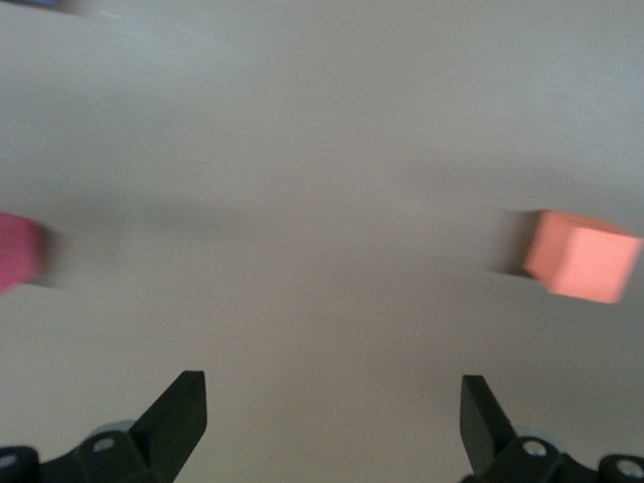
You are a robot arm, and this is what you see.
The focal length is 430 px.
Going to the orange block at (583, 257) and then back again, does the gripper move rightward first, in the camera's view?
yes

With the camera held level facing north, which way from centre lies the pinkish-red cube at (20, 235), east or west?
west

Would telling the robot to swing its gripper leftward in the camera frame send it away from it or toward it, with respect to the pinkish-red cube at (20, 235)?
toward it

